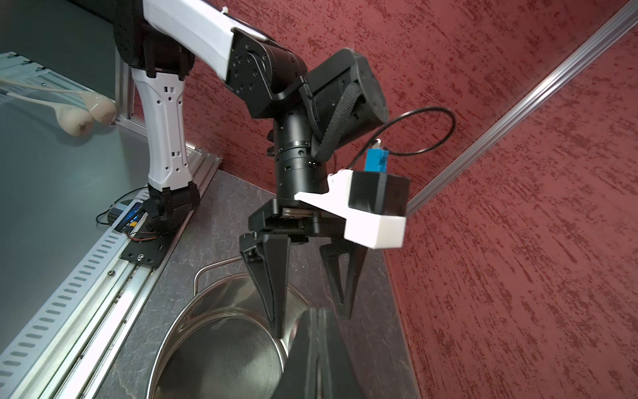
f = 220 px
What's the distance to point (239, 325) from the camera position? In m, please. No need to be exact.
Maybe 0.49 m.
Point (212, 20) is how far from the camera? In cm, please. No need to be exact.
25 cm.
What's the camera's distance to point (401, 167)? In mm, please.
It's roughly 805 mm from the lens.
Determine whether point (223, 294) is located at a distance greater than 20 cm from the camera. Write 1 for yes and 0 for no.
1
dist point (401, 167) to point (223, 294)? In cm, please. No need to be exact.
Looks like 68 cm.
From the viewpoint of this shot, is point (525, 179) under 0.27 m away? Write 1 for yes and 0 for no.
0
